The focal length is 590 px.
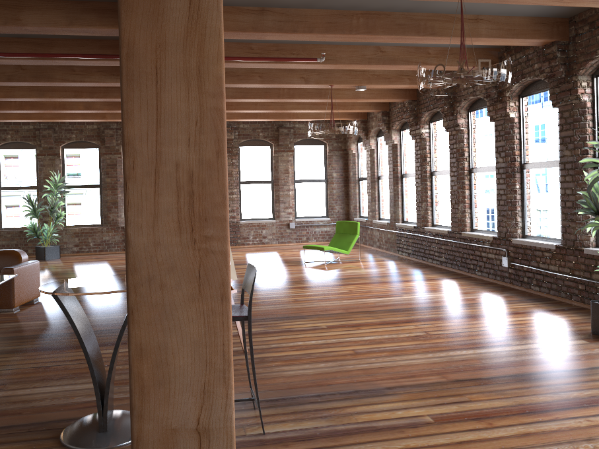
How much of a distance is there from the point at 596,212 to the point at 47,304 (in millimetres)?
6760

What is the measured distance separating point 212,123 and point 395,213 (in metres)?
11.2

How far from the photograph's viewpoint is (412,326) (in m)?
6.18

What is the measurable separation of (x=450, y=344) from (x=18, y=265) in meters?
5.64

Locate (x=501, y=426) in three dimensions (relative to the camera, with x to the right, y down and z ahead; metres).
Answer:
(1.21, 1.21, 3.59)

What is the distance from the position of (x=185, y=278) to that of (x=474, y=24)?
19.4 ft

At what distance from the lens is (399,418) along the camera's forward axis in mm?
3761

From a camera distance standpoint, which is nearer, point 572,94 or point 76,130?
point 572,94

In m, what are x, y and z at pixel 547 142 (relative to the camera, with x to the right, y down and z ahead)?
(3.27, -1.08, 7.70)

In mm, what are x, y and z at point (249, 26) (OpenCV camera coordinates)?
(-525, -2069, 6020)

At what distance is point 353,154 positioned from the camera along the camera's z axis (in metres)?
15.4

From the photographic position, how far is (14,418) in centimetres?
391

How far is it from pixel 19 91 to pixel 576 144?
849cm

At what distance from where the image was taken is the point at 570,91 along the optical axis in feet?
22.5

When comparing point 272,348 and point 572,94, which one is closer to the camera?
point 272,348

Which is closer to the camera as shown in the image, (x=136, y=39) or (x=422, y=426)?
(x=136, y=39)

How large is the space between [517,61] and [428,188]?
364 cm

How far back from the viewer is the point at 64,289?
339 cm

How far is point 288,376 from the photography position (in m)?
4.66

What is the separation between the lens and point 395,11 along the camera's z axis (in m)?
6.33

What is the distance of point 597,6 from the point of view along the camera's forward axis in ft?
18.0

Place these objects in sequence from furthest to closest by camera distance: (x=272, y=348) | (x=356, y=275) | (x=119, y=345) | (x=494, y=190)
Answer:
(x=356, y=275)
(x=494, y=190)
(x=272, y=348)
(x=119, y=345)

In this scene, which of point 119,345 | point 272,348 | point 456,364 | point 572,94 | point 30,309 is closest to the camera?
point 119,345
